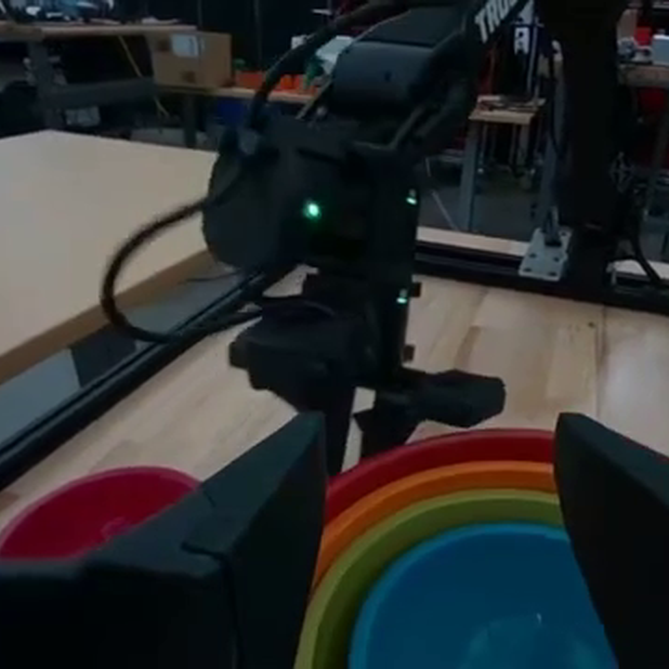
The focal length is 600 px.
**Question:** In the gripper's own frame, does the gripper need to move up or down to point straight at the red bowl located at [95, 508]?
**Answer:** Down

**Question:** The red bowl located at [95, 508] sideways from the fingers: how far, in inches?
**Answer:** 7.5 inches left

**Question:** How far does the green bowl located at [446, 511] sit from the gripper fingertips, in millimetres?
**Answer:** 200 millimetres

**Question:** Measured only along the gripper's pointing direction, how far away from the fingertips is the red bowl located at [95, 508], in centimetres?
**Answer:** 20.1 centimetres

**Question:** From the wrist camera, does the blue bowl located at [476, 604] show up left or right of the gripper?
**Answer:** Right

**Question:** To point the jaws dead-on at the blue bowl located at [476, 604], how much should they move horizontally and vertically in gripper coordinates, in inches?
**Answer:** 1.0 inches right / 6.5 inches down

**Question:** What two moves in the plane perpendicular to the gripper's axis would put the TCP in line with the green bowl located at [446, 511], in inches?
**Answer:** 0.5 inches right / 5.0 inches down

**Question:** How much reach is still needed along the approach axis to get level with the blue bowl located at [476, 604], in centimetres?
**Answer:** 13.3 centimetres

